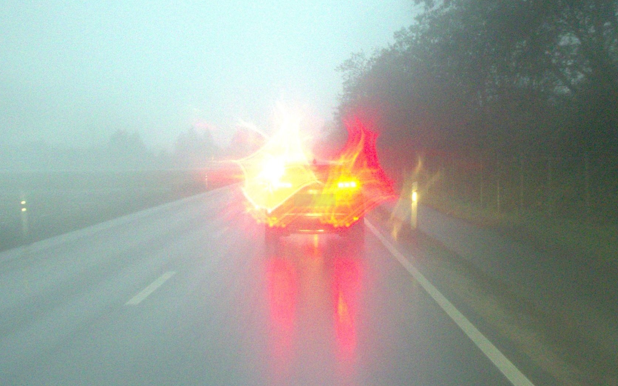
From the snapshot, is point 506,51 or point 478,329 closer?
point 478,329

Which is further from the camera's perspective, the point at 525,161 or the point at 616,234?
the point at 525,161

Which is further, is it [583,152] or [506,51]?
[583,152]

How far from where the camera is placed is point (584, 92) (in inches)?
1416

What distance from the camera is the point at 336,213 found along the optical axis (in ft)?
69.4

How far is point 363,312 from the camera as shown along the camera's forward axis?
69.5 feet

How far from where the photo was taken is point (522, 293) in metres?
15.9

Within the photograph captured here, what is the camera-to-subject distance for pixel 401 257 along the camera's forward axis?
2111cm

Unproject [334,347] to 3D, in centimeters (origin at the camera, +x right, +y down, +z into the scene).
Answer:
(42, 255, 2114)

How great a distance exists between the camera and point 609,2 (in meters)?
31.1

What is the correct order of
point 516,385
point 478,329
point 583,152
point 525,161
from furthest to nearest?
1. point 525,161
2. point 583,152
3. point 478,329
4. point 516,385

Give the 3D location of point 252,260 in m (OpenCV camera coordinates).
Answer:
(-0.93, 1.11, 21.15)

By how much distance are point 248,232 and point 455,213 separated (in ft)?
27.9

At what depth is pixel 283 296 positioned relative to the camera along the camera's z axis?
21.2 m

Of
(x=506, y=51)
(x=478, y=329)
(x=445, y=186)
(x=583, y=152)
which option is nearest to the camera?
(x=478, y=329)

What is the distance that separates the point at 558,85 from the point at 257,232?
20141 millimetres

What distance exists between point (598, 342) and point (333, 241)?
10.2m

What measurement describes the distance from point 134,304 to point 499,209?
26439mm

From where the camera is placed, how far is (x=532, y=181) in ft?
137

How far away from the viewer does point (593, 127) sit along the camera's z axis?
4104cm

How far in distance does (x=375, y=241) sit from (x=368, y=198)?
72cm

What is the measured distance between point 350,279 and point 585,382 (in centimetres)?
1194

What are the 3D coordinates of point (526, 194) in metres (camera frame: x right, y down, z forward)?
(7.82, 0.04, 45.73)
